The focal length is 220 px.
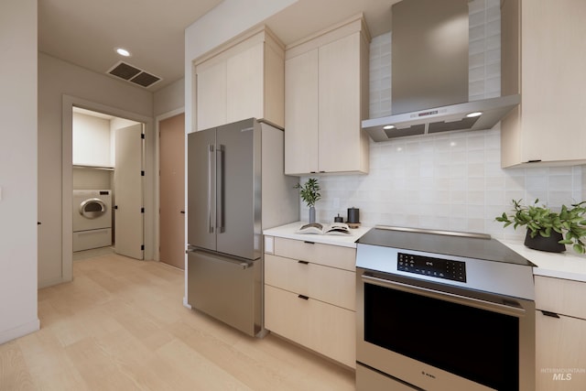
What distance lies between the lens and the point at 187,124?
7.95ft

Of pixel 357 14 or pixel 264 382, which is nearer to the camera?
pixel 264 382

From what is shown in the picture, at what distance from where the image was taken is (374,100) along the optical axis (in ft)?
6.57

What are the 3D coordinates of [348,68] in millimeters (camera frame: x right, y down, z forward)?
(451, -1036, 1818)

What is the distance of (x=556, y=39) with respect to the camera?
1.19 metres

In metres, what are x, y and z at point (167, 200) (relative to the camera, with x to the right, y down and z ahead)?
(-2.15, 0.08, 3.81)

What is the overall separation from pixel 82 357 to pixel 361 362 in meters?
2.03

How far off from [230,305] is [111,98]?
12.2ft

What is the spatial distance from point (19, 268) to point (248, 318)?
2021 millimetres

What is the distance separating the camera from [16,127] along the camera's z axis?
6.23 ft

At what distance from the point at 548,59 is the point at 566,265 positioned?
1080 millimetres

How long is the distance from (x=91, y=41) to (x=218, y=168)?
2457 millimetres

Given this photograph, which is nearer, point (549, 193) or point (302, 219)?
point (549, 193)

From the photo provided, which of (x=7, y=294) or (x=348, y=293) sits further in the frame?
(x=7, y=294)

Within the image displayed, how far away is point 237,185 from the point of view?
6.26 ft

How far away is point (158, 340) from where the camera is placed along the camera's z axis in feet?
6.21

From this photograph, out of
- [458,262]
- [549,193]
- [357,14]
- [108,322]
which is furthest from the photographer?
[108,322]

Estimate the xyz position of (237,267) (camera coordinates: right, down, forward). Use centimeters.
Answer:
(-47, 61, 189)

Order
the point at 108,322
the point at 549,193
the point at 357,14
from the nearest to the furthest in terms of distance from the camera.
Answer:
the point at 549,193
the point at 357,14
the point at 108,322

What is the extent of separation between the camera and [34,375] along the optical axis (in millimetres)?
1503

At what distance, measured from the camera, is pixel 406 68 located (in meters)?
1.62

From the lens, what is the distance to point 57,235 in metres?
3.01

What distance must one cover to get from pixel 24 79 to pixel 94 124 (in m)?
3.93
